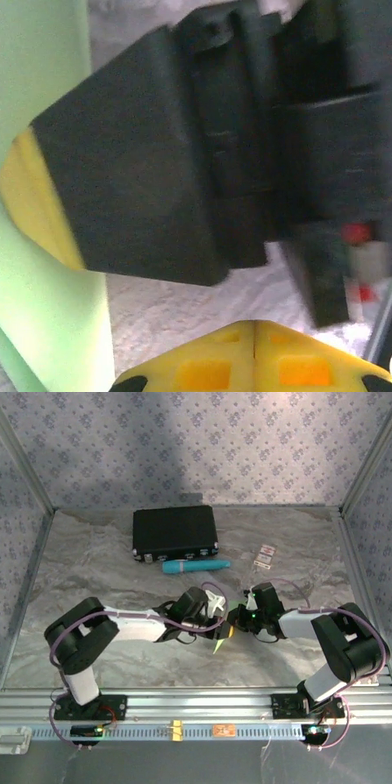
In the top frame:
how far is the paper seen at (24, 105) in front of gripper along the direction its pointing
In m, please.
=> 0.046 meters from the fingertips.
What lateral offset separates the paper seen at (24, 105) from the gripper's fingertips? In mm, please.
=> Best guess: 75 millimeters to the left.
